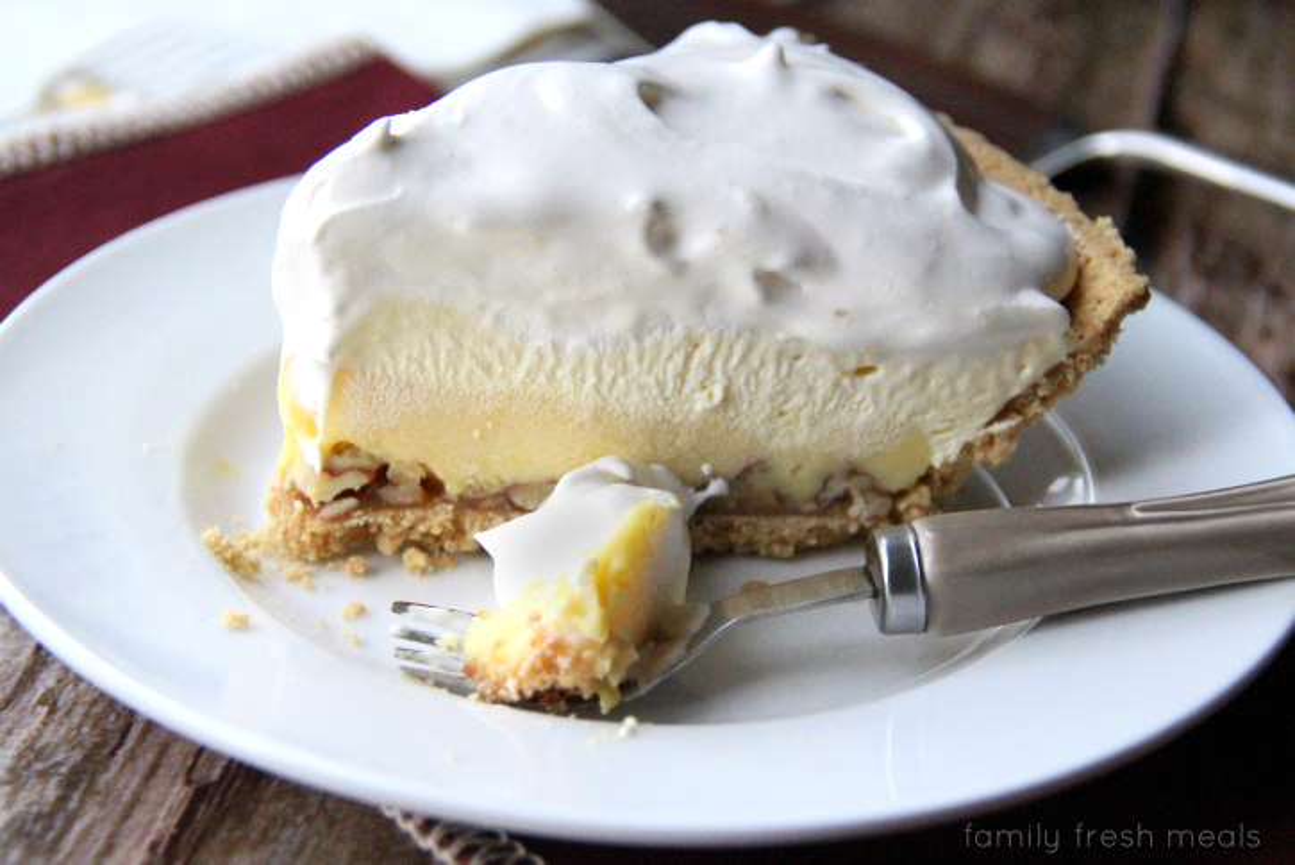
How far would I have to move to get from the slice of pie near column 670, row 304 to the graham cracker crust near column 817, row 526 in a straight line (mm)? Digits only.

41

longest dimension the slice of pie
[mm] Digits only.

113

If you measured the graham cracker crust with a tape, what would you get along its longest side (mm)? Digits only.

125

